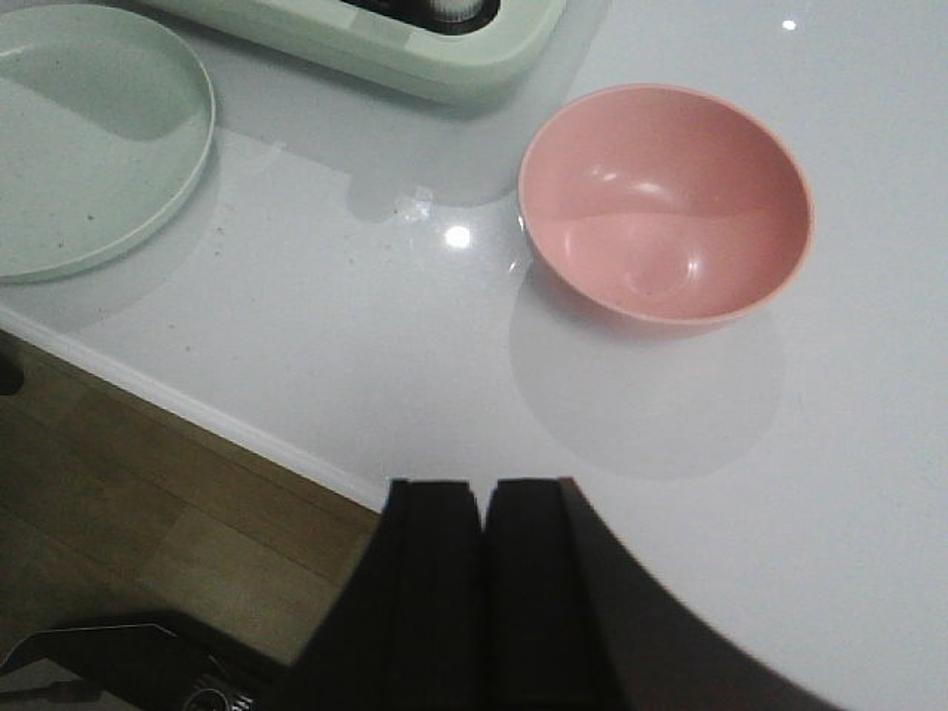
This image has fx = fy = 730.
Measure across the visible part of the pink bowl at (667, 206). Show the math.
Actual span ≈ 13.3 cm
Edge pixels: (534, 139), (796, 270)
Span in the image = √((796 − 534)² + (270 − 139)²) = 293 px
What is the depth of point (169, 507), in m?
1.101
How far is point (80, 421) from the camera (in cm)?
115.9
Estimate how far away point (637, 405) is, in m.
0.353
